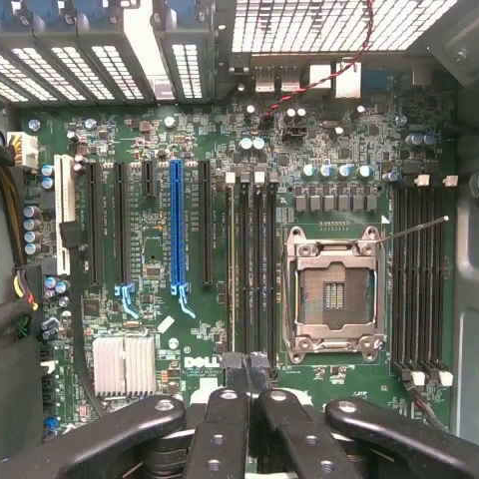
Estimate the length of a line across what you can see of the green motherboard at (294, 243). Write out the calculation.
Physical size ≈ 31.1 cm
Opposite edges: (40, 240), (452, 246)
Apparent size = √((452 − 40)² + (246 − 240)²) = 412 px
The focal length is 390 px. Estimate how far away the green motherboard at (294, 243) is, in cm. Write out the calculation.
Distance from the camera = focal length × physical size / apparent size = 390 × 31.1 / 412 = 29.4 cm
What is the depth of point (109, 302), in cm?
29.7
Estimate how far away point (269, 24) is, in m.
0.22
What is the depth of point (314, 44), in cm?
24.1
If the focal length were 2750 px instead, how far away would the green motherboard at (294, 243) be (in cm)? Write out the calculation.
Distance from the camera = focal length × physical size / apparent size = 2750 × 31.1 / 412 = 207.6 cm
